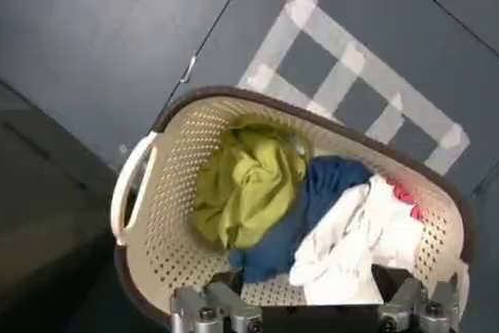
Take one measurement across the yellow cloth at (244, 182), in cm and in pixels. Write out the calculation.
Actual size ≈ 14.5 cm
Endpoints: (208, 161), (287, 208)
Apparent size = √((287 - 208)² + (208 - 161)²) = 92 px
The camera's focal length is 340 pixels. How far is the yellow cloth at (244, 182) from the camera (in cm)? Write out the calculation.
Depth = focal length × actual size / apparent size = 340 × 14.5 / 92 = 53.6 cm
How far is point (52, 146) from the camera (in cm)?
53.6
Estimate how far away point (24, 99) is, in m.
0.586
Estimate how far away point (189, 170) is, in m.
0.505
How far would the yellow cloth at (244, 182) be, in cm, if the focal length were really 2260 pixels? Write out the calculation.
Depth = focal length × actual size / apparent size = 2260 × 14.5 / 92 = 356.2 cm
